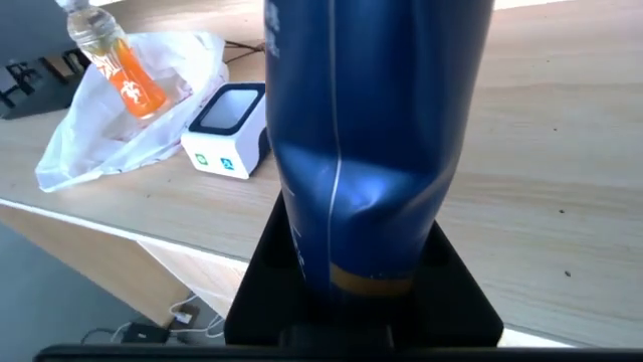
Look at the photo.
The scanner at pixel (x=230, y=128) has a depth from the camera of 38 centimeters.
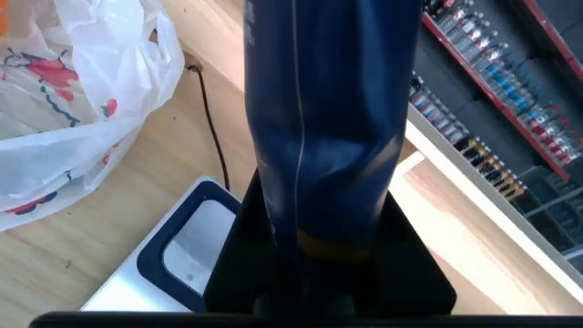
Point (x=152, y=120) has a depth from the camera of 35 centimeters.
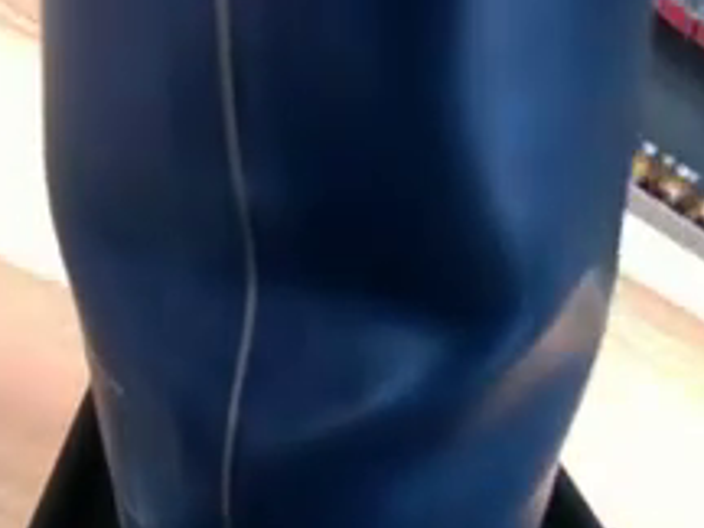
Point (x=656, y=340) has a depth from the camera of 57 centimeters.
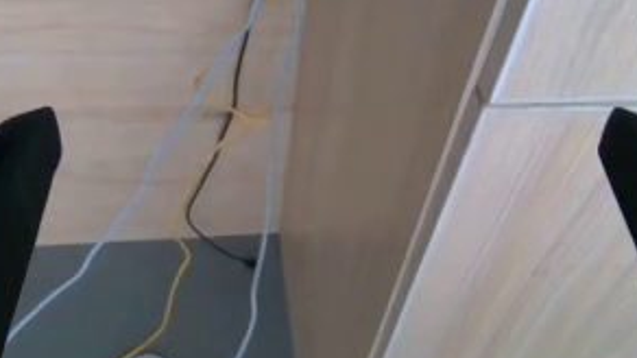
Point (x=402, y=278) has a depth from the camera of 52 centimeters.
